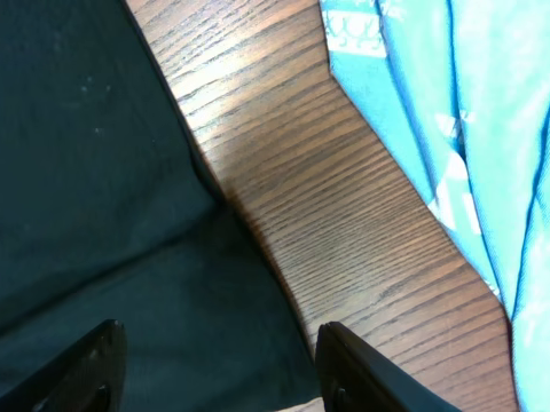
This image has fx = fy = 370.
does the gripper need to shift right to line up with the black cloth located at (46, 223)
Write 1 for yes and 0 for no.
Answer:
0
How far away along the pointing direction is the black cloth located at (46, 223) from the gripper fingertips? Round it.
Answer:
The black cloth located at (46, 223): 0.13 metres.
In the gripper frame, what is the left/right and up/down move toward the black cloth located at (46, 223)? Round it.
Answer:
You'd move 0.11 metres to the left and 0.03 metres down.
